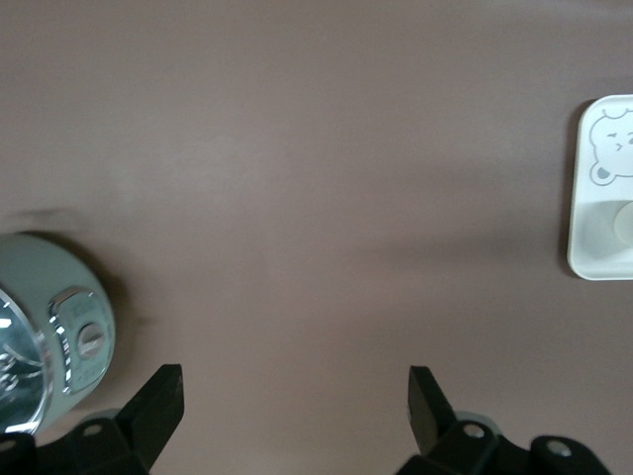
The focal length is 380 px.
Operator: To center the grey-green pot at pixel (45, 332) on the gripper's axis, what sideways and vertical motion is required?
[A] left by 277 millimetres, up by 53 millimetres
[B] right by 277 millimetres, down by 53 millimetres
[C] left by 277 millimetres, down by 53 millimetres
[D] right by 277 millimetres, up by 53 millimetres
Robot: C
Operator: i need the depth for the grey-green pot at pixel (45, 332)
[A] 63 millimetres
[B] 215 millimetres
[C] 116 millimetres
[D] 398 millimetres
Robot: D
